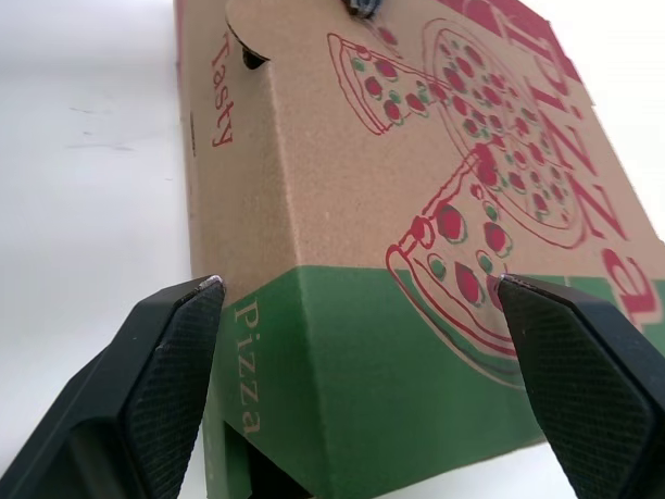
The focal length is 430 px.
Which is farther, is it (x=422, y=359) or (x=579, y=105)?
(x=579, y=105)

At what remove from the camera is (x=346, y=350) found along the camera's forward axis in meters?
0.084

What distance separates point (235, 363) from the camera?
101mm

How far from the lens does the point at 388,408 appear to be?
8.4 cm

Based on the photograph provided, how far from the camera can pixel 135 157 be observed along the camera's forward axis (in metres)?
0.174

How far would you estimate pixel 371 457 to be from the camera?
0.254 ft

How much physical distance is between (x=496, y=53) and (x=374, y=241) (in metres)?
0.140

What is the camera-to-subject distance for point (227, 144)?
116 millimetres

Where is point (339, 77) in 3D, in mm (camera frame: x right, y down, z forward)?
(2, -47, 117)

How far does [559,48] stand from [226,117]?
220 mm

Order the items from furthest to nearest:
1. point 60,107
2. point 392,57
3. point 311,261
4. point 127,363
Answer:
1. point 60,107
2. point 392,57
3. point 311,261
4. point 127,363

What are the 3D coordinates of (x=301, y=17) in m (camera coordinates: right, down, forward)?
(-0.009, -0.064, 0.118)

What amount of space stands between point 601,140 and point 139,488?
0.252 meters

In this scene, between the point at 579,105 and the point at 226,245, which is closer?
the point at 226,245

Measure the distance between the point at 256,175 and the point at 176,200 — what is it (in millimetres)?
87

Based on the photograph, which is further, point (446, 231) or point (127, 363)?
point (446, 231)

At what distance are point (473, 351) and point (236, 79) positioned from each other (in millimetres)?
94

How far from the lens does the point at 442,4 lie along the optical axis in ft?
0.583

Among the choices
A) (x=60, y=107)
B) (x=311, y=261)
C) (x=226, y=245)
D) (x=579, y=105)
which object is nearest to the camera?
(x=311, y=261)

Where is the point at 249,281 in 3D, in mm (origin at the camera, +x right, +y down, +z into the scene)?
(-19, 7, 99)

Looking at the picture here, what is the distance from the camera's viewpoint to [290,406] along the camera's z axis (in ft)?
0.269

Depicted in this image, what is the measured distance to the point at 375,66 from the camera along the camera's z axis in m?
0.129

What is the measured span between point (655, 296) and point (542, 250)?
3.15 inches
